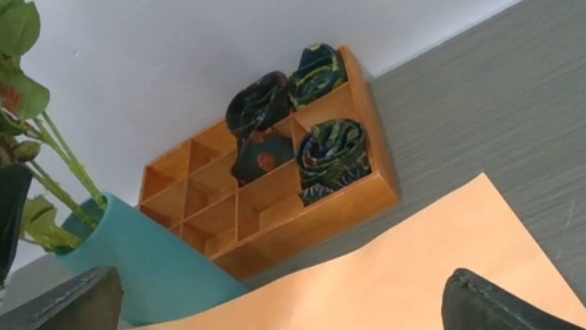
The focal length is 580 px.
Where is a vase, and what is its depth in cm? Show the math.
Pixel: (144, 265)
Opposite edges: (67, 219), (198, 312)
Span in the image = √((198 - 67)² + (312 - 219)²) = 161 px
Real span ≈ 13.8 cm
Distance = focal length × real span / span in the image = 580 × 13.8 / 161 = 49.7 cm
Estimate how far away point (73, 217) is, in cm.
48.9
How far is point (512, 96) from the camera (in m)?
0.585
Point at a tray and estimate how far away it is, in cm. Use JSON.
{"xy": [303, 225], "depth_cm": 60.0}
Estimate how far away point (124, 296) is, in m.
0.476
